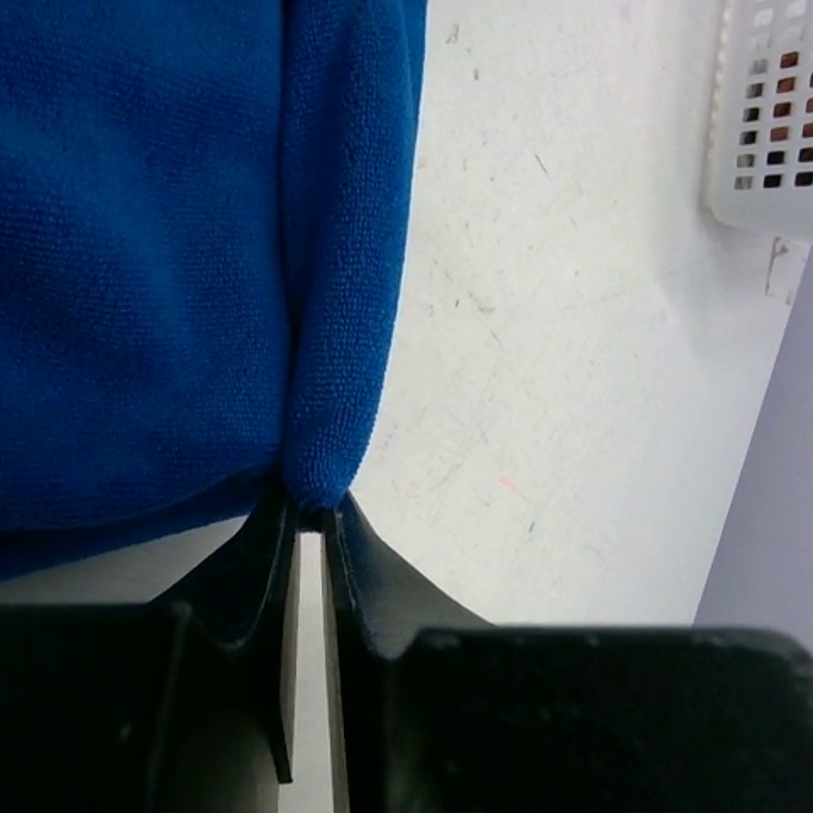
Left/right direction to push the basket at (774, 178) to the blue towel at (83, 241): left.
the blue towel at (83, 241) is the destination; in depth from the camera, the basket at (774, 178) goes closer
